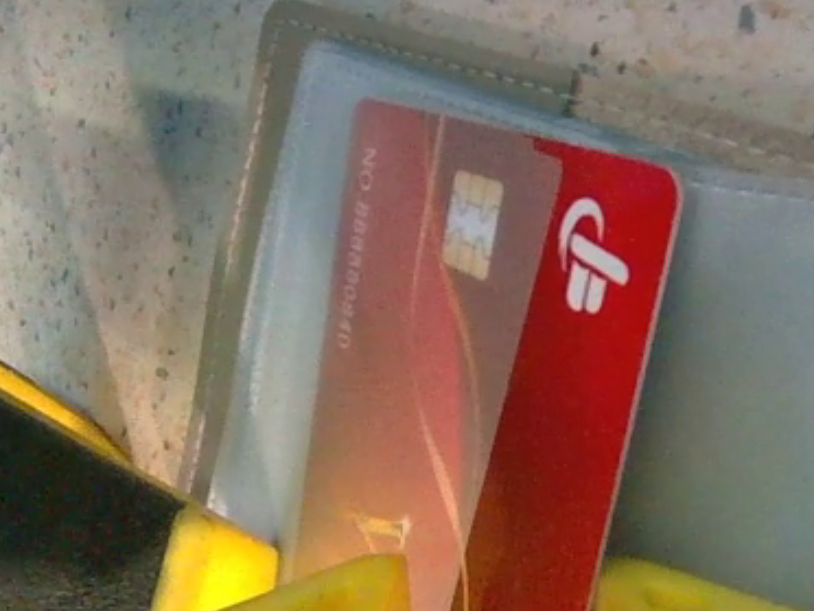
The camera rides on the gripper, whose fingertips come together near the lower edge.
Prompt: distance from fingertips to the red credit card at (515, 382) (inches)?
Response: 0.9

